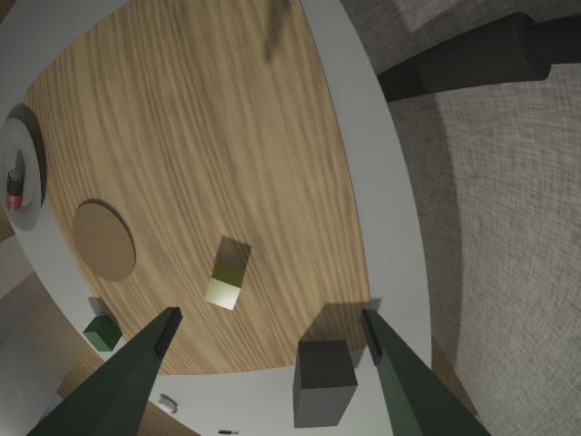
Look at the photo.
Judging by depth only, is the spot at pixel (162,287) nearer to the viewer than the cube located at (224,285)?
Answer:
No
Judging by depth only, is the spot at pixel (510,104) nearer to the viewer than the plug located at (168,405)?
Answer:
Yes
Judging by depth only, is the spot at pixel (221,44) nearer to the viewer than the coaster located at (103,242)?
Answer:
Yes
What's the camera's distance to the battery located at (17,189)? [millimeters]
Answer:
170 millimeters
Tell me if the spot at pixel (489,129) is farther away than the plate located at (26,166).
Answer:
Yes
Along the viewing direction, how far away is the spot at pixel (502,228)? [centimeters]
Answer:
42.2 centimeters
